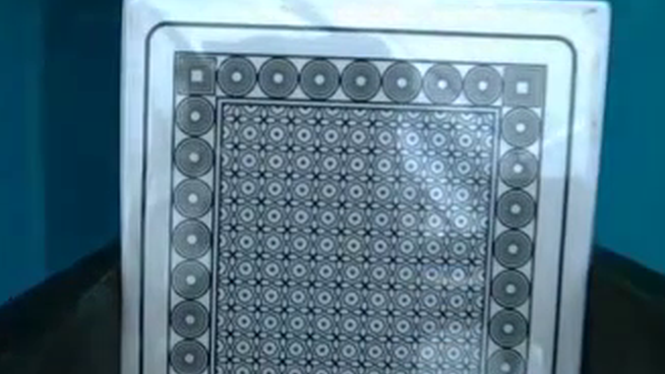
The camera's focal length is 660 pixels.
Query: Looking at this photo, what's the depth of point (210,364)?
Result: about 9.4 centimetres
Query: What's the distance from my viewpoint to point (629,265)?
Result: about 9.4 centimetres
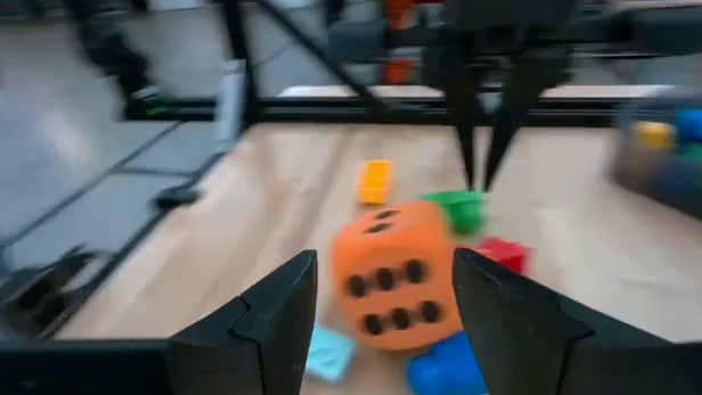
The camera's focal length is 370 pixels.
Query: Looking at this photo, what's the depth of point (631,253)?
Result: about 33.6 centimetres
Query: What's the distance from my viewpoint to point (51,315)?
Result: about 29.9 centimetres
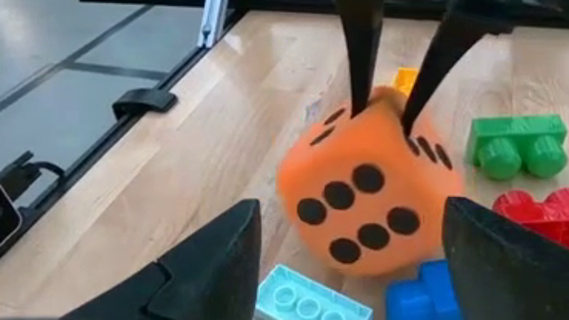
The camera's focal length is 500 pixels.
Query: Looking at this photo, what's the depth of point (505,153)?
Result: about 34.1 centimetres
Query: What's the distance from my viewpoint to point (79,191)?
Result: about 39.7 centimetres
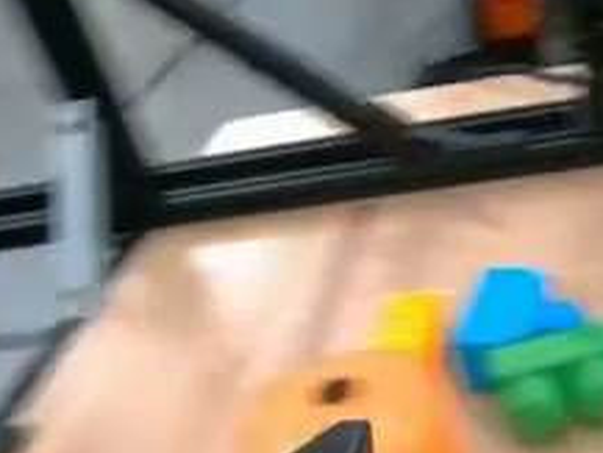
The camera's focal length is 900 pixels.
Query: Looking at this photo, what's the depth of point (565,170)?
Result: about 59.7 centimetres
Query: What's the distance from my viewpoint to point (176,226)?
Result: about 70.6 centimetres
